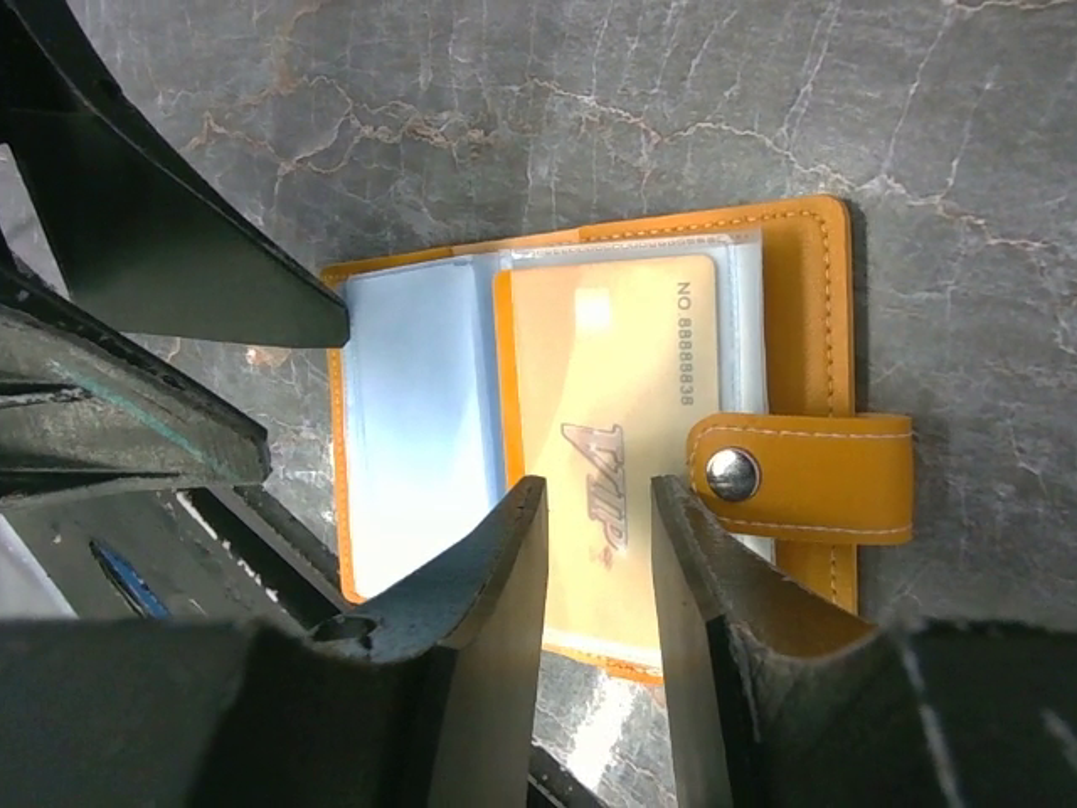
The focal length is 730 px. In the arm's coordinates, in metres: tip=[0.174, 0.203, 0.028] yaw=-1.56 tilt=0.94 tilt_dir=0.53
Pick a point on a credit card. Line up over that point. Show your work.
Credit card: pixel (610, 386)
Where the gripper would land: (621, 483)
Gap right in the picture ≈ -0.002 m
Gap up in the picture ≈ 0.021 m
Picture right, in the arm's axes = (cos(yaw), sin(yaw)) = (cos(-1.56), sin(-1.56)) = (0.011, -1.000)
Picture up, in the arm's axes = (-sin(yaw), cos(yaw)) = (1.000, 0.011)
Move = gap right · picture right + gap up · picture up = -0.002 · (0.011, -1.000) + 0.021 · (1.000, 0.011) = (0.021, 0.002) m
Goal = tip + move = (0.174, 0.203) + (0.021, 0.002) = (0.195, 0.205) m
Length of the move = √(0.021² + 0.002²) = 0.021 m
Lined up already (within 0.02 m)? 0.021 ≥ 0.02, so no
